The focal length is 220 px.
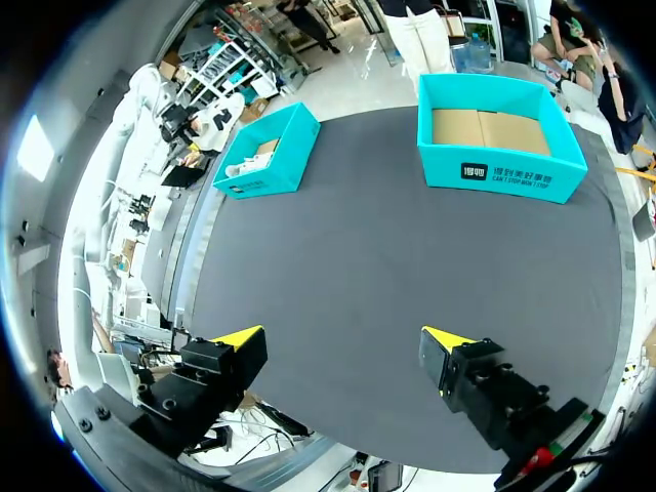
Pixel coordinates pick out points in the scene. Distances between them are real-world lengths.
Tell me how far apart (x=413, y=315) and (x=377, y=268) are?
13.0cm

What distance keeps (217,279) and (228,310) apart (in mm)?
150

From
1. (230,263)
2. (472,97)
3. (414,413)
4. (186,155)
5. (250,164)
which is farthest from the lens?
(186,155)

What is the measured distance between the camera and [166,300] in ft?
3.319

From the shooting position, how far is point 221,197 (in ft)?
2.984

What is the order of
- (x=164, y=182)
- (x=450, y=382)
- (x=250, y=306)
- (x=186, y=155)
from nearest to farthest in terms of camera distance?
(x=450, y=382), (x=250, y=306), (x=164, y=182), (x=186, y=155)

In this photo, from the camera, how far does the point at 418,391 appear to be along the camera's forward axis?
35.1 cm

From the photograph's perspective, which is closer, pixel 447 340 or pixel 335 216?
pixel 447 340

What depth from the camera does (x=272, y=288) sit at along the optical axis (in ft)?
1.938

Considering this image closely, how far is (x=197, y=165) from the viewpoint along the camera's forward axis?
1.322 m

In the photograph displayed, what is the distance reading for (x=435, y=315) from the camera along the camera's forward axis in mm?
386

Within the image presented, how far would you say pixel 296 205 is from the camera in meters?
0.638

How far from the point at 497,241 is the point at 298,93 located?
131.19 inches

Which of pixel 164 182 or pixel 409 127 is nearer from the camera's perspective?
pixel 409 127

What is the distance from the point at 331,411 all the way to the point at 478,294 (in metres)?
0.420

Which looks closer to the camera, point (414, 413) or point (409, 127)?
point (414, 413)

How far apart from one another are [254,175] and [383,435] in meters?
0.776

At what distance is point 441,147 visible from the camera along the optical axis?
0.330 m

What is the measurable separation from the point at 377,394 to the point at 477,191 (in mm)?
498

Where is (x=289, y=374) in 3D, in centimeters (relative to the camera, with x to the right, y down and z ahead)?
(-14.4, 32.3, 48.9)

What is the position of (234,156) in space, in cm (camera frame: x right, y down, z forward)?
(-47.1, -41.1, 77.2)

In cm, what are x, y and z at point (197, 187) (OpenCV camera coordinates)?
(-101.7, -45.1, 119.1)

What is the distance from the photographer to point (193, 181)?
49.69 inches
